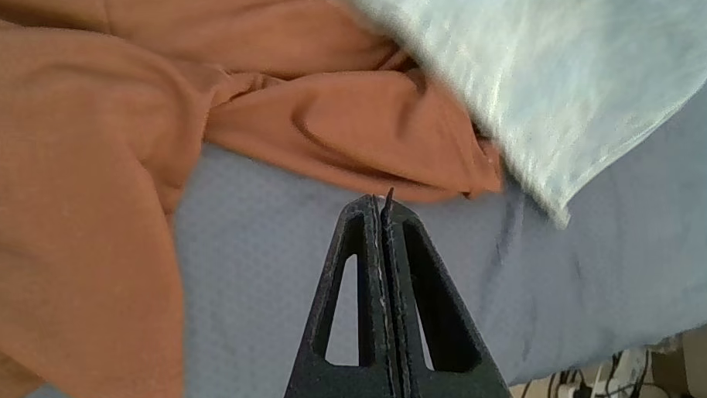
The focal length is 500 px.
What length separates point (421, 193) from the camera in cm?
36.2

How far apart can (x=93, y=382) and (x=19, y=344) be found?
0.121 feet

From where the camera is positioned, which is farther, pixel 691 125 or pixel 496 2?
pixel 691 125

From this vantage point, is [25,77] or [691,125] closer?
[25,77]

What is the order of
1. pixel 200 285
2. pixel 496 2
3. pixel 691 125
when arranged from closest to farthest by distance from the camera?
1. pixel 200 285
2. pixel 496 2
3. pixel 691 125

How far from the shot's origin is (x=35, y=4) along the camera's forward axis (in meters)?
0.250

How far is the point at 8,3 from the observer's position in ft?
0.808

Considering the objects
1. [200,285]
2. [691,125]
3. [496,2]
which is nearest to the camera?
[200,285]

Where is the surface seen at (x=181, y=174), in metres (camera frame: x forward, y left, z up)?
(0.275, 0.095, 0.013)

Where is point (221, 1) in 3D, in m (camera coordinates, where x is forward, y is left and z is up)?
(0.308, 0.080, 0.118)

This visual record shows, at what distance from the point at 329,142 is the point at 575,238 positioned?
27.7 centimetres

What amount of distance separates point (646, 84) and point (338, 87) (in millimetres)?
316

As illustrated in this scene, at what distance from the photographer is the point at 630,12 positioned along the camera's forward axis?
468 millimetres

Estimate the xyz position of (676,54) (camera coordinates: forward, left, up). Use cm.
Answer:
(48.4, -29.7, 13.2)

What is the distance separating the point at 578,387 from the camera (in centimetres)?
128.7

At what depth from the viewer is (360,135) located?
331 millimetres

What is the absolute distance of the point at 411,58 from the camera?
1.228ft

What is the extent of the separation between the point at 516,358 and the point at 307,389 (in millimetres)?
409

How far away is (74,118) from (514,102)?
12.42 inches

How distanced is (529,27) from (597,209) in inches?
7.51

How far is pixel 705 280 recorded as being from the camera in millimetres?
597

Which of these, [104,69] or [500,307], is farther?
[500,307]

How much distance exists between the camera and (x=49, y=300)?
0.231 m
